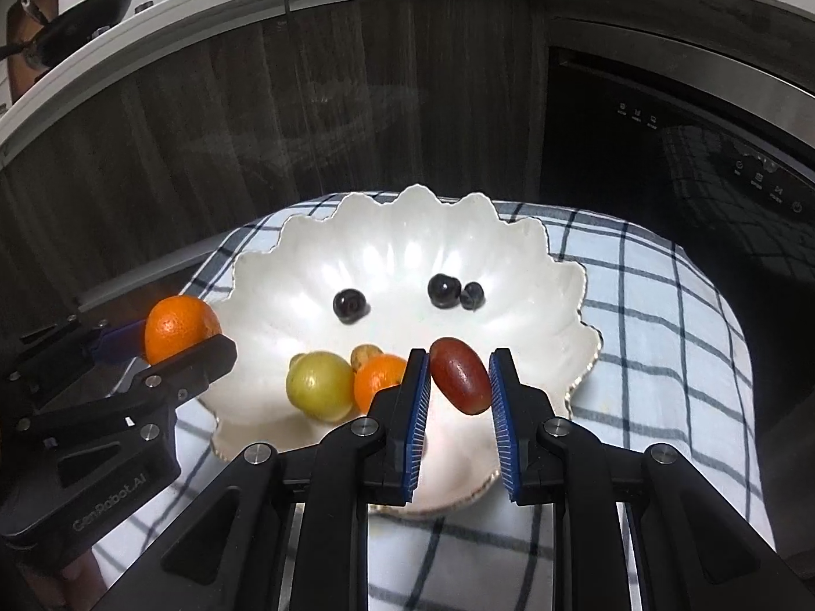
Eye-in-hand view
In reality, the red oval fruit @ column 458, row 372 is 17mm wide.
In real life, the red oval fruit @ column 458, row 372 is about 29mm long.
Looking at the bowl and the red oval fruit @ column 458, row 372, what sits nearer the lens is the red oval fruit.
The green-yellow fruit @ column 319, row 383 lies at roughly 203mm from the camera.
